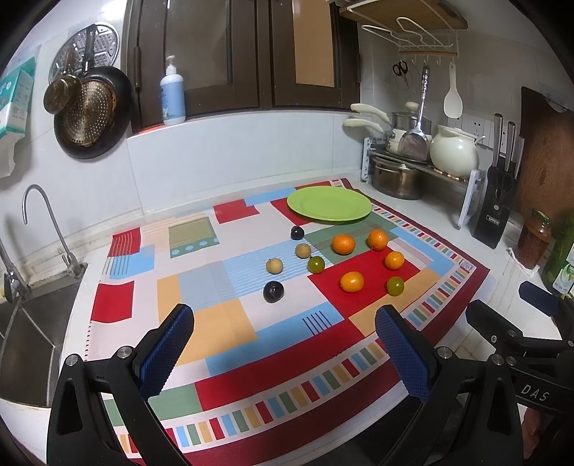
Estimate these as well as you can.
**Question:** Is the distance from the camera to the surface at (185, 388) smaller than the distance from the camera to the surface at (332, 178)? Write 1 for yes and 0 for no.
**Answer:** 1

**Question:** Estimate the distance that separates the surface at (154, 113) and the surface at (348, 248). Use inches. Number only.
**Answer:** 22.7

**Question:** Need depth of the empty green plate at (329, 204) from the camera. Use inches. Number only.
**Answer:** 22.7

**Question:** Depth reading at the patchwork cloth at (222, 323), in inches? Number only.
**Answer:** 10.9

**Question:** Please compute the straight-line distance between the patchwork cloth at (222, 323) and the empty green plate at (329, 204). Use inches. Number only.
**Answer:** 16.5

